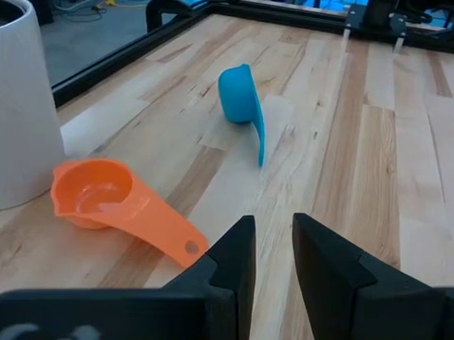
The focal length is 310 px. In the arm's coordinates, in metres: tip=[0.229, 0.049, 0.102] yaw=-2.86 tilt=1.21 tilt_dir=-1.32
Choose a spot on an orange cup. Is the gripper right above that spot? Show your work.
Orange cup: pixel (104, 198)
Spot straight below the gripper: below the image
Offset right in the image: about -0.123 m
Offset up in the image: about 0.114 m
Image right, in the arm's axes = (cos(yaw), sin(yaw)) = (cos(-2.86), sin(-2.86)) = (-0.961, -0.278)
Image up, in the arm's axes = (-sin(yaw), cos(yaw)) = (0.278, -0.961)
Move = offset right * image right + offset up * image up = -0.123 * (-0.961, -0.278) + 0.114 * (0.278, -0.961) = (0.150, -0.075) m
Target = tip + move = (0.229, 0.049) + (0.150, -0.075) = (0.379, -0.026) m
Distance to move = sqrt(0.150^2 + (-0.075)^2) = 0.168 m
Lined up (within 0.02 m)? 0.168 >= 0.02, so no
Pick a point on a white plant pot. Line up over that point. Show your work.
White plant pot: pixel (0, 141)
Spot straight below the gripper: below the image
Offset right in the image: about -0.187 m
Offset up in the image: about 0.116 m
Image right, in the arm's axes = (cos(yaw), sin(yaw)) = (cos(-2.86), sin(-2.86)) = (-0.961, -0.278)
Image up, in the arm's axes = (-sin(yaw), cos(yaw)) = (0.278, -0.961)
Move = offset right * image right + offset up * image up = -0.187 * (-0.961, -0.278) + 0.116 * (0.278, -0.961) = (0.212, -0.059) m
Target = tip + move = (0.229, 0.049) + (0.212, -0.059) = (0.441, -0.010) m
Distance to move = sqrt(0.212^2 + (-0.059)^2) = 0.220 m
Lined up before moving (within 0.02 m)? 0.220 >= 0.02, so no
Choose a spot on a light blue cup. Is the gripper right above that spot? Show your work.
Light blue cup: pixel (240, 104)
Spot straight below the gripper: below the image
Offset right in the image: about -0.009 m
Offset up in the image: about 0.241 m
Image right, in the arm's axes = (cos(yaw), sin(yaw)) = (cos(-2.86), sin(-2.86)) = (-0.961, -0.278)
Image up, in the arm's axes = (-sin(yaw), cos(yaw)) = (0.278, -0.961)
Move = offset right * image right + offset up * image up = -0.009 * (-0.961, -0.278) + 0.241 * (0.278, -0.961) = (0.076, -0.229) m
Target = tip + move = (0.229, 0.049) + (0.076, -0.229) = (0.305, -0.180) m
Distance to move = sqrt(0.076^2 + (-0.229)^2) = 0.241 m
Lined up (within 0.02 m)? 0.241 >= 0.02, so no
